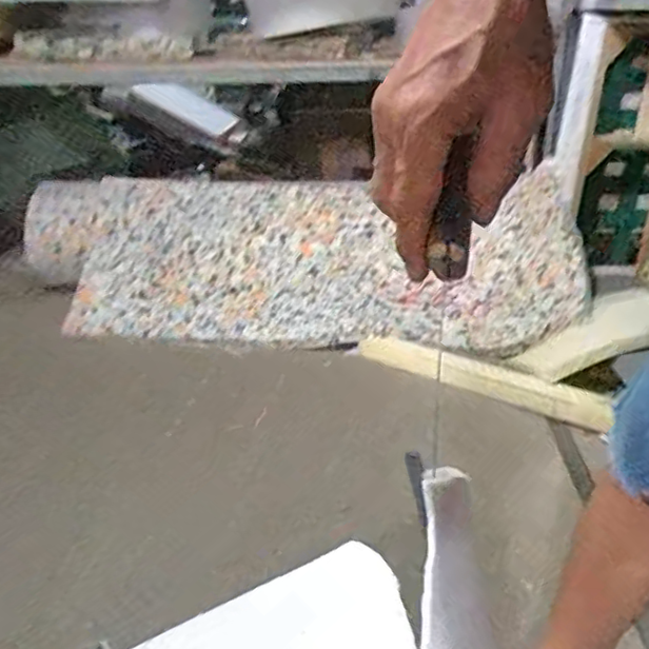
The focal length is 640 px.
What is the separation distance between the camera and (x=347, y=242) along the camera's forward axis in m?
1.725

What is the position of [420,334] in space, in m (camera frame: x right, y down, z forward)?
(0.229, 0.024, 1.529)

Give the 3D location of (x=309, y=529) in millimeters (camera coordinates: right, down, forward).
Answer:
(-25, 330, 1038)

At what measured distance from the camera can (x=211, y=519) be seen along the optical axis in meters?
1.052

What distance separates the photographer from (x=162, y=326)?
5.277 ft

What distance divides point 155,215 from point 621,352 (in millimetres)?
1197

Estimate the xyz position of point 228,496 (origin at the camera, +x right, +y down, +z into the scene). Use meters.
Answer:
(-0.165, 0.295, 1.105)

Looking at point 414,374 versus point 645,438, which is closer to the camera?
point 645,438

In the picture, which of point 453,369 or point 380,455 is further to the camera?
point 453,369

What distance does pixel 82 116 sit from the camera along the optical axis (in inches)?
101.82

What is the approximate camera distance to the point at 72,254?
1782 millimetres

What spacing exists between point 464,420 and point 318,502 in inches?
14.35

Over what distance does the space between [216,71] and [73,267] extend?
2.185ft

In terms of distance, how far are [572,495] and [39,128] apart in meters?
2.129

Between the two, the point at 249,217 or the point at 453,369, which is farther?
the point at 249,217

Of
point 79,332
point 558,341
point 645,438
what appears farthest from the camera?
point 79,332

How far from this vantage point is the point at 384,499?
1099 mm

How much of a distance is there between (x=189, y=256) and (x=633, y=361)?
3.601 feet

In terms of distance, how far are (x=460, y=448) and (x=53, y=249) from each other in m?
1.229

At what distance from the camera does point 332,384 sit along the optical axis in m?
1.419

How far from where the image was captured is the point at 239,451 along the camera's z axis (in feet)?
4.009

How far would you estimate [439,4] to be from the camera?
29.2 centimetres

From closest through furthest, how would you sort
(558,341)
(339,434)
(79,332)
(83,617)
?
1. (83,617)
2. (339,434)
3. (558,341)
4. (79,332)
